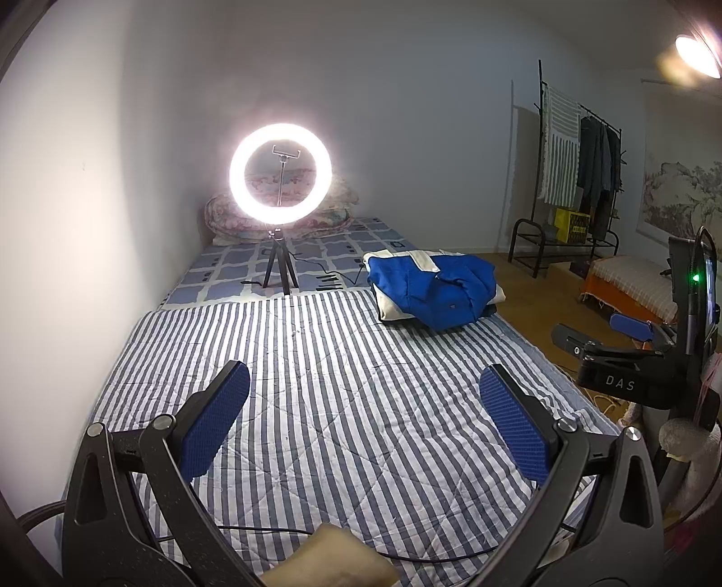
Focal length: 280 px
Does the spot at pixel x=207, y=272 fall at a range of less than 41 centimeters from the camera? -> No
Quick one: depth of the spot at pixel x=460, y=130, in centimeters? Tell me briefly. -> Seen from the camera, the spot at pixel x=460, y=130 lies at a depth of 178.3 centimeters.
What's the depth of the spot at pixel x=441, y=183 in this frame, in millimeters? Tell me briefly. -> The distance from the camera to the spot at pixel x=441, y=183 is 1928 millimeters.
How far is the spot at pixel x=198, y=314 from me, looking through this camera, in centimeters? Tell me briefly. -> Looking through the camera, the spot at pixel x=198, y=314 is about 66.2 centimeters away.
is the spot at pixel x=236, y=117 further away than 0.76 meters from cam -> Yes
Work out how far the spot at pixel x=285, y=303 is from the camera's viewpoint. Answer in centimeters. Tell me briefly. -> Relative to the camera, the spot at pixel x=285, y=303 sits at a depth of 74.4 centimeters.
